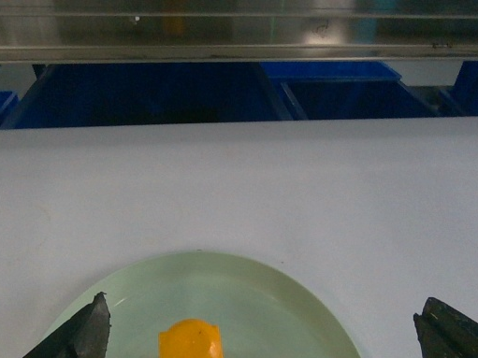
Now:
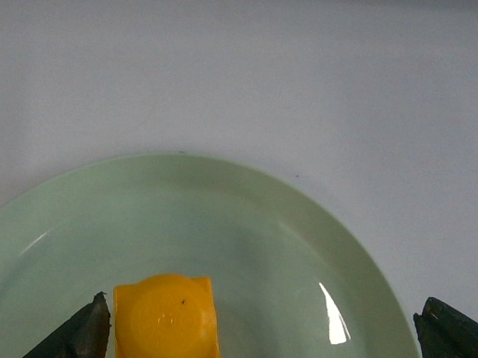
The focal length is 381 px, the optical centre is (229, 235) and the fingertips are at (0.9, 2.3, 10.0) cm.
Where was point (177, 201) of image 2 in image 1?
[197, 284]
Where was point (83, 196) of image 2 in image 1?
[134, 283]
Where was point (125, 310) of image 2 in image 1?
[165, 344]
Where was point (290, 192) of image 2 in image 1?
[275, 272]
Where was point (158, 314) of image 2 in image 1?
[185, 339]
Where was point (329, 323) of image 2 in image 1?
out of view
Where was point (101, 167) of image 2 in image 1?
[146, 263]
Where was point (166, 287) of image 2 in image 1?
[189, 324]
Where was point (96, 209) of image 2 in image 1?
[143, 291]
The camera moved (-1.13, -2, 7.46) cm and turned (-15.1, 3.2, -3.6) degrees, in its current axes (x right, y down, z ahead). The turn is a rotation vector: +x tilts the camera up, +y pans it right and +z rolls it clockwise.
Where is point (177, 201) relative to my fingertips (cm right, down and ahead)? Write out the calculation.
Same point in image 1: (197, 284)
Lens distortion: small
Corrected for the turn = (197, 284) rotated by (15.1, -3.2, 3.6) degrees = (175, 180)
Shift in y = 180 - 201 = -21 px
Pixels from centre = 180 - 235 = -55 px
Depth = (focal length * move down - pixels from centre * move ahead) / shift = (381 * (-2) - (-55) * 7.46) / (-21) = (-762 - (-410.3)) / (-21) = -351.7 / (-21) = 16.7 cm
Right of the camera = (x - centre x) * depth / focal length = (177 - 229) * 16.7 / 381 = -2.3 cm
Down from the camera = (y - centre y) * depth / focal length = (201 - 235) * 16.7 / 381 = -1.5 cm
From the fingertips = (right, down, depth) - fingertips = (-2.3, -1.5, 16.7) - (0.9, 2.3, 10.0) = (-3.2, -3.8, 6.7) cm
Would closing now pinch that exact spot? no
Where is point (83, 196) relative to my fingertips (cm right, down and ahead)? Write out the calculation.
Same point in image 1: (134, 283)
Lens distortion: small
Corrected for the turn = (134, 283) rotated by (15.1, -3.2, 3.6) degrees = (111, 175)
Shift in x = 111 - 83 = 28 px
Pixels from centre = 111 - 229 = -118 px
Depth = (focal length * move right - pixels from centre * move ahead) / shift = (381 * (-1.13) - (-118) * 7.46) / 28 = (-430.53 - (-880.28)) / 28 = 449.75 / 28 = 16.1 cm
Right of the camera = (x - centre x) * depth / focal length = (83 - 229) * 16.1 / 381 = -6.2 cm
Down from the camera = (y - centre y) * depth / focal length = (196 - 235) * 16.1 / 381 = -1.6 cm
From the fingertips = (right, down, depth) - fingertips = (-6.2, -1.6, 16.1) - (0.9, 2.3, 10.0) = (-7.1, -3.9, 6.1) cm
Would closing now pinch that exact spot? no
